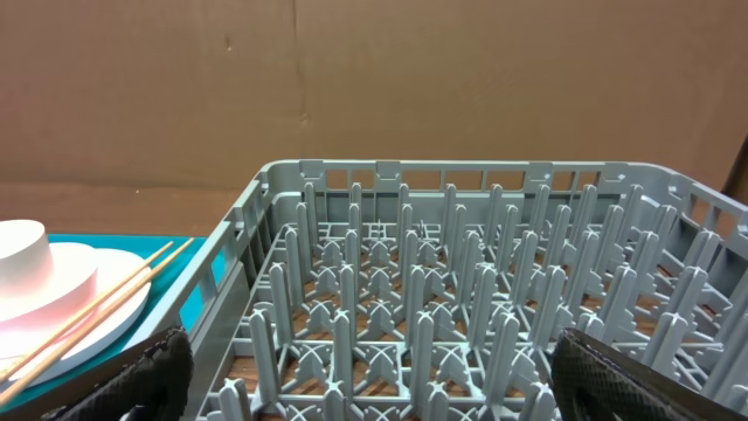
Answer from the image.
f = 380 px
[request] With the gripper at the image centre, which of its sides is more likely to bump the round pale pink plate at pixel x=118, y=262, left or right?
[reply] left
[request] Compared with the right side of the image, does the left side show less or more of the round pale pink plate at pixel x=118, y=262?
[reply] more
